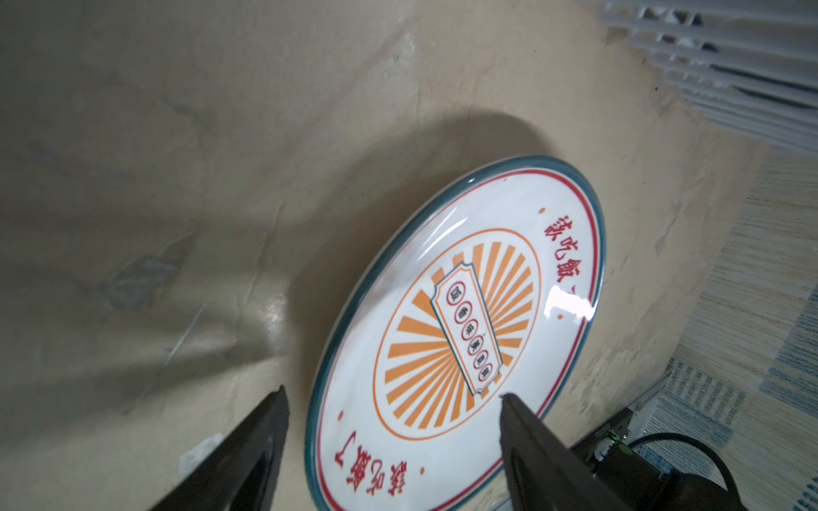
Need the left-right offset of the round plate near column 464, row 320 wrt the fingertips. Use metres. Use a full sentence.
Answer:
The sideways correction needed to align the end effector with the round plate near column 464, row 320 is 0.040 m right.
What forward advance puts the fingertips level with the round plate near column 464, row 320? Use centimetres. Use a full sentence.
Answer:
Along the tool axis, the round plate near column 464, row 320 sits beyond the tool tip by 6.0 cm.
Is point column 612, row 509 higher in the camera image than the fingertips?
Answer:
No.
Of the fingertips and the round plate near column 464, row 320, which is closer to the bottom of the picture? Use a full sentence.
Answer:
The fingertips are closer to the bottom edge than the round plate near column 464, row 320.
